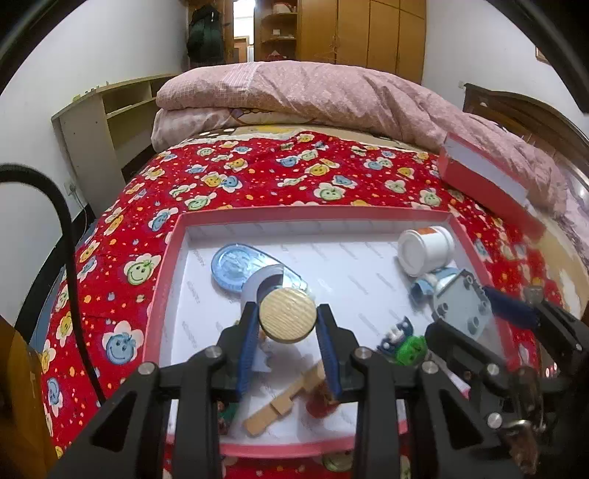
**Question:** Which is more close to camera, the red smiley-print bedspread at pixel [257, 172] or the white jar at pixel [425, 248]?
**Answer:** It looks like the white jar is nearer.

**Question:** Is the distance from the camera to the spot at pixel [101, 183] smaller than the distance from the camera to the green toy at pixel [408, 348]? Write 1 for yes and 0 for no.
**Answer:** 0

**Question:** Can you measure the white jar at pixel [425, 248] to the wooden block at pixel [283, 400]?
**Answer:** I get 15.1 cm.

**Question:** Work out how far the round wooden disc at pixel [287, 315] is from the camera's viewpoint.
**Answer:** Roughly 11.5 cm from the viewpoint.

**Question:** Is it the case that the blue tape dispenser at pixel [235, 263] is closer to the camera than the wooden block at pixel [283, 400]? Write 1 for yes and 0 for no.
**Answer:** 0

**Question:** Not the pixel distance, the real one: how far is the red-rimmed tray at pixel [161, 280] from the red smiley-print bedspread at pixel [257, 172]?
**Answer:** They're about 22.0 cm apart.

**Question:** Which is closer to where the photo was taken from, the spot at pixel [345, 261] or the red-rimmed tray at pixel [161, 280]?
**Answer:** Looks like the red-rimmed tray at pixel [161, 280].

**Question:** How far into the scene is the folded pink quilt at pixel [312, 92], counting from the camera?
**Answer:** The depth is 52.9 cm.

